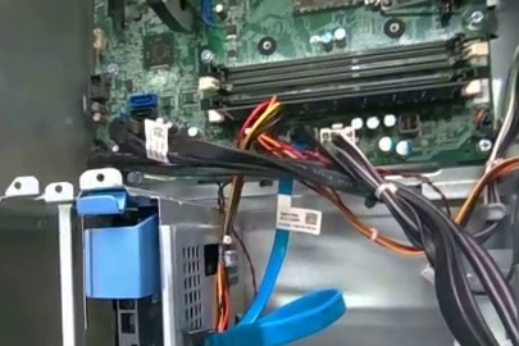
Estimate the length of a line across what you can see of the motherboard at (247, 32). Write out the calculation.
True size ≈ 24.2 cm
Endpoints: (93, 30), (489, 36)
Size in pixels = √((489 - 93)² + (36 - 30)²) = 396 px
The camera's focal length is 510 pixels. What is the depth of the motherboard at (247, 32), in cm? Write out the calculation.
Depth = focal length × true size / size in pixels = 510 × 24.2 / 396 = 31.2 cm
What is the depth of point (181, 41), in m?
0.330
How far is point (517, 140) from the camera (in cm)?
27.6
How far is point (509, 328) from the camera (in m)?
0.186
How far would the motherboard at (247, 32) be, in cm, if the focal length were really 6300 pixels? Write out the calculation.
Depth = focal length × true size / size in pixels = 6300 × 24.2 / 396 = 385.0 cm
